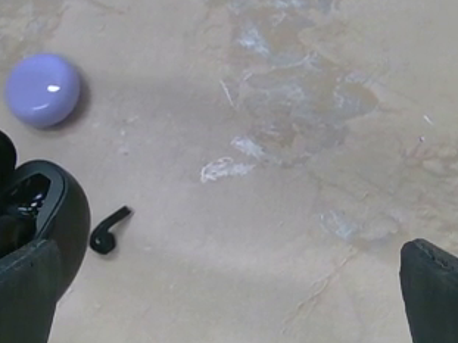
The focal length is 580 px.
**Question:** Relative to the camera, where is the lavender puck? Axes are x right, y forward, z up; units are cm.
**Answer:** (-12.1, 36.6, 6.5)

